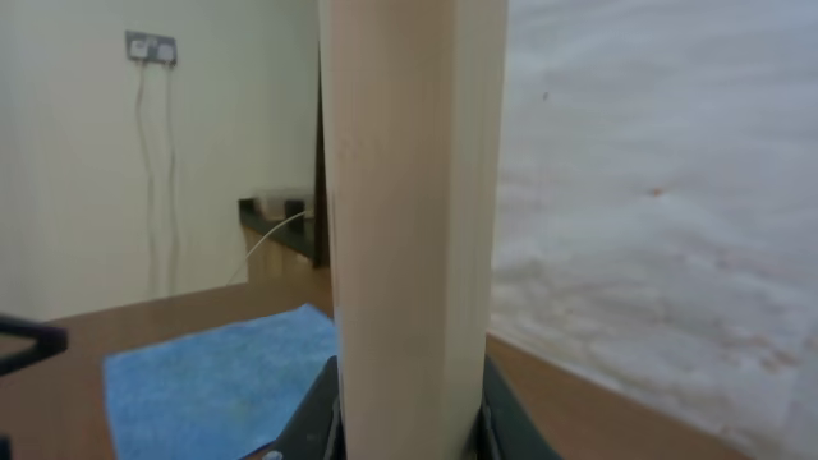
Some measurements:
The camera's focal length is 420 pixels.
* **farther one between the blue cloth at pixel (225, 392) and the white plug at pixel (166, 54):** the white plug
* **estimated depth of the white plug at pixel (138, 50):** 57.1 inches
